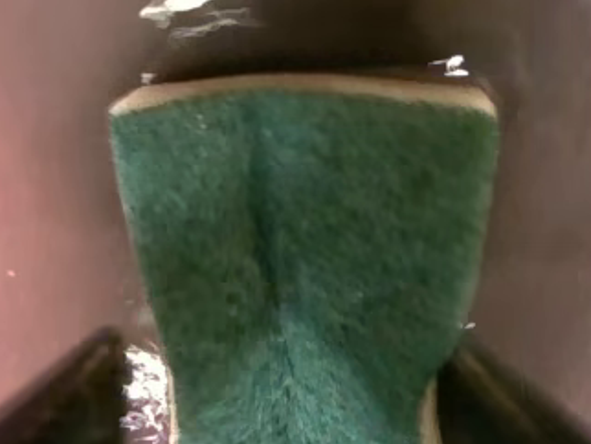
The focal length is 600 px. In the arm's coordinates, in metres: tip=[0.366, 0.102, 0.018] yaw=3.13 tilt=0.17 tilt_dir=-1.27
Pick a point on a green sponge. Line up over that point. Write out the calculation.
Green sponge: at (307, 178)
Spot straight below the gripper: (277, 359)
Offset right in the image ≈ 0.004 m
Offset up in the image ≈ 0.030 m
Image right, in the arm's axes = (cos(yaw), sin(yaw)) = (cos(3.13), sin(3.13)) = (-1.000, 0.012)
Image up, in the arm's axes = (-sin(yaw), cos(yaw)) = (-0.012, -1.000)
Move = offset right × image right + offset up × image up = 0.004 × (-1.000, 0.012) + 0.030 × (-0.012, -1.000) = (-0.004, -0.030) m
New position = tip + move = (0.366, 0.102) + (-0.004, -0.030) = (0.362, 0.072) m
Length of the move = √((-0.004)² + (-0.030)²) = 0.030 m
Lined up before the move (within 0.02 m)? 0.030 ≥ 0.02, so no
